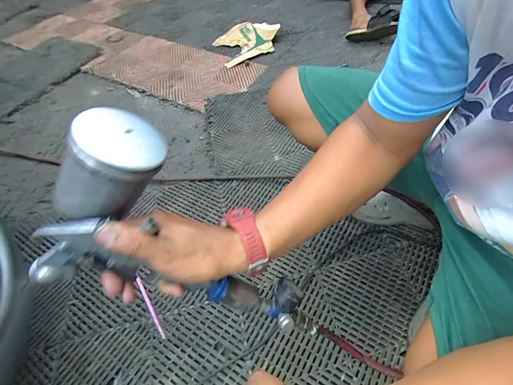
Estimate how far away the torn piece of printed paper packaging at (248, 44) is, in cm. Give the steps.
Edge pixels: (216, 46), (277, 23)
True span: about 32.6 cm
Apparent span = sqrt((277 - 216)^2 + (46 - 23)^2) = 65 px
Focal length: about 290 px
Depth = focal length * true span / apparent span = 290 * 32.6 / 65 = 145.4 cm
